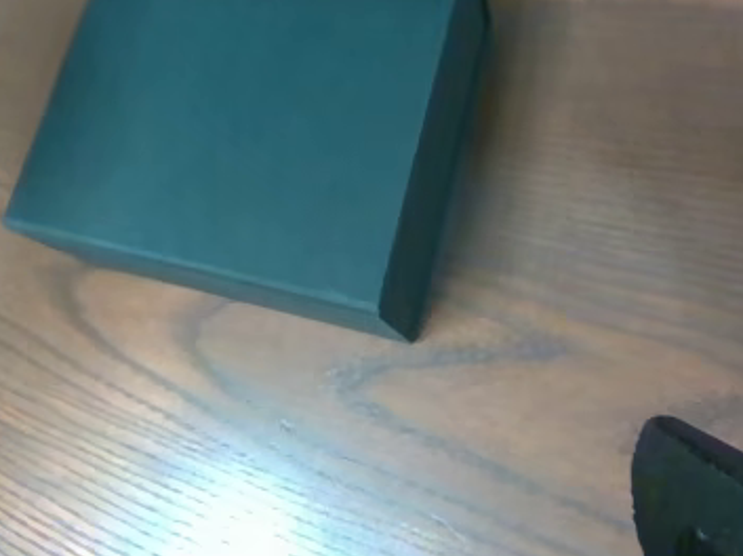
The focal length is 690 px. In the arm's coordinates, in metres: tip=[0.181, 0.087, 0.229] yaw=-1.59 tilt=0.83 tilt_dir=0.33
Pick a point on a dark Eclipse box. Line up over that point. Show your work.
Dark Eclipse box: at (247, 148)
Going straight down, the gripper lands at: (484, 467)
Offset right in the picture ≈ -0.082 m
Offset up in the picture ≈ 0.134 m
Picture right, in the arm's axes = (cos(yaw), sin(yaw)) = (cos(-1.59), sin(-1.59)) = (-0.019, -1.000)
Picture up, in the arm's axes = (-sin(yaw), cos(yaw)) = (1.000, -0.019)
Move = offset right × picture right + offset up × picture up = -0.082 × (-0.019, -1.000) + 0.134 × (1.000, -0.019) = (0.136, 0.079) m
New position = tip + move = (0.181, 0.087) + (0.136, 0.079) = (0.317, 0.166) m
Length of the move = √(0.136² + 0.079²) = 0.157 m
Lined up already (within 0.02 m)? 0.157 ≥ 0.02, so no
